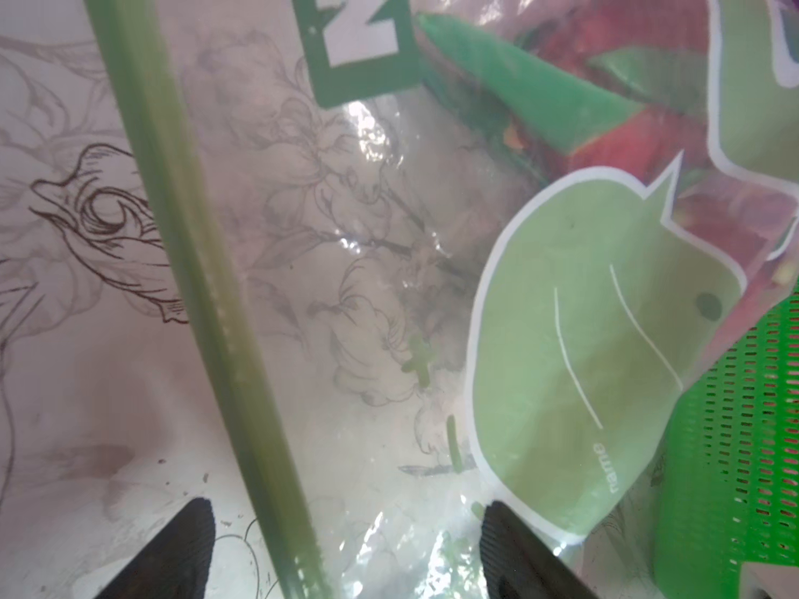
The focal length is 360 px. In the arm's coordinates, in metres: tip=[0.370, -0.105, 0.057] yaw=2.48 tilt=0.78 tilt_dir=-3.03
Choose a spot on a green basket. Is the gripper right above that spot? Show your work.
Green basket: at (749, 505)
Spot straight below the gripper: (284, 472)
Error right in the picture ≈ 0.365 m
Error up in the picture ≈ -0.080 m
Picture right, in the arm's axes = (cos(yaw), sin(yaw)) = (cos(2.48), sin(2.48)) = (-0.789, 0.614)
Picture up, in the arm's axes = (-sin(yaw), cos(yaw)) = (-0.614, -0.789)
Move = error right * picture right + error up * picture up = 0.365 * (-0.789, 0.614) + (-0.080) * (-0.614, -0.789) = (-0.239, 0.287) m
Goal = tip + move = (0.370, -0.105) + (-0.239, 0.287) = (0.131, 0.182) m
Length of the move = sqrt((-0.239)^2 + 0.287^2) = 0.373 m
Lined up (within 0.02 m)? 0.373 >= 0.02, so no
